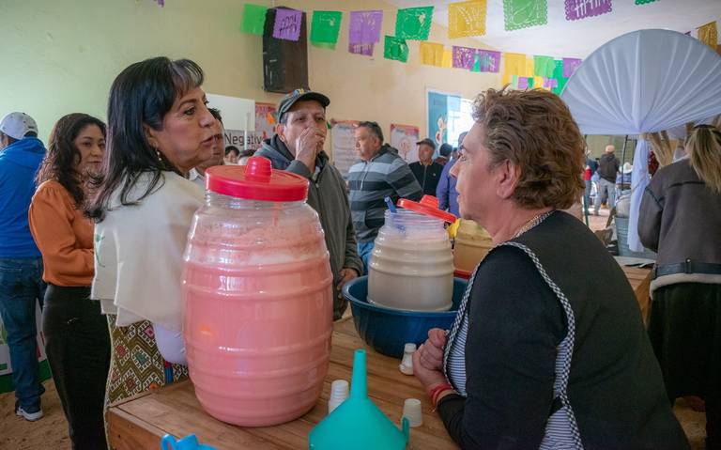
The pink drink in dispenser at [256, 296] to the spot at [404, 326], how far (meters)?
0.48

The man wearing baseball cap at [320, 176] to the red lid on dispenser at [256, 181], how far (meters)?
1.25

The black speaker box at [283, 58] to the person in background at [147, 218], how far (meters)?
3.81

The spot at [7, 130] to the spot at [73, 308], how far (meters)?
1.29

farther from camera: the black speaker box or the pink drink in dispenser at [256, 296]?
black speaker box

Work out how far the man wearing baseball cap at [320, 176] is from the camera's viewpoint. I need it in meters.
2.37

